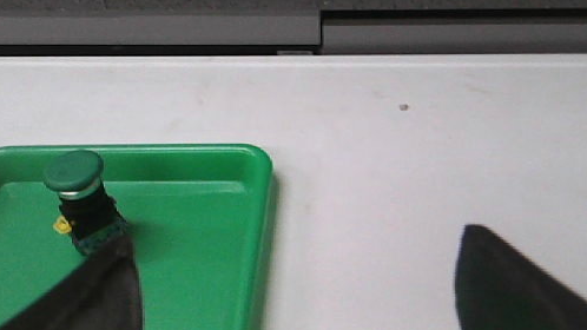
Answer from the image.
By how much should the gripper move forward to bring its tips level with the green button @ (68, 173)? 24.9 cm.
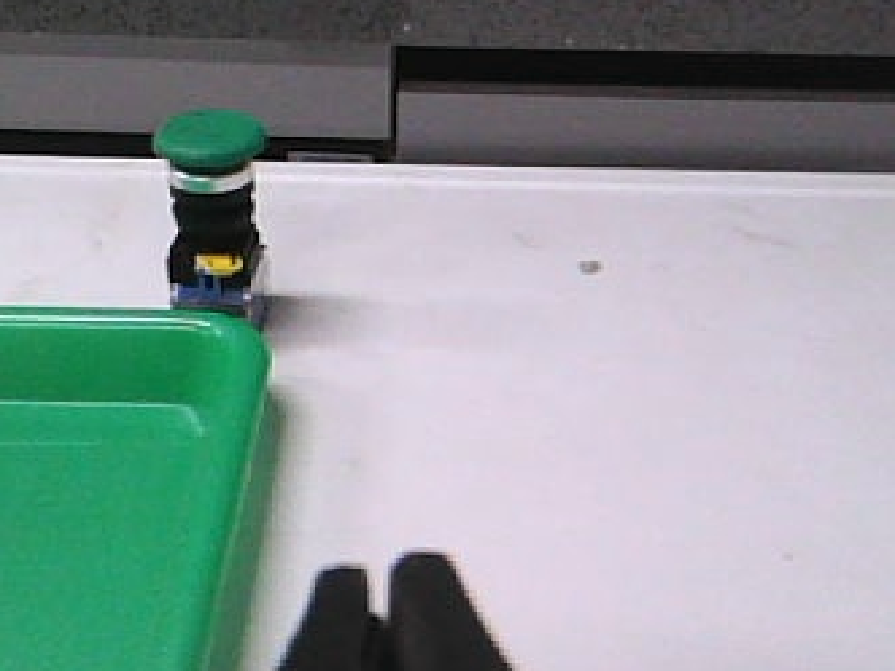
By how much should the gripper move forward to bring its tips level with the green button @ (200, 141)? 32.9 cm.
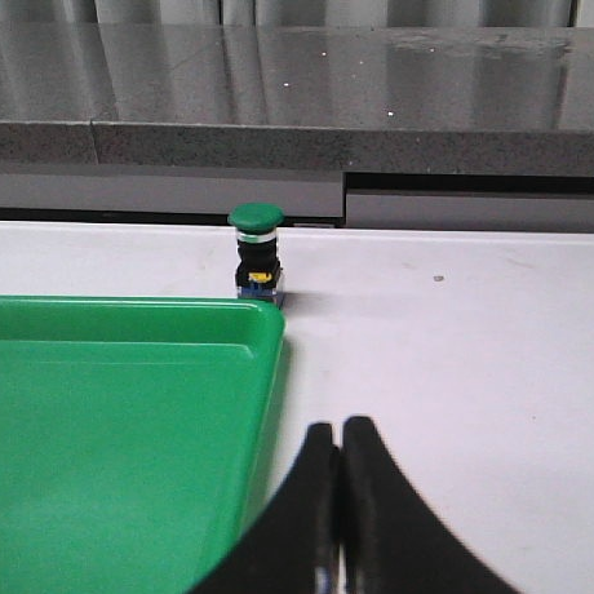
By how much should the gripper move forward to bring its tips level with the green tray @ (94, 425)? 22.4 cm.
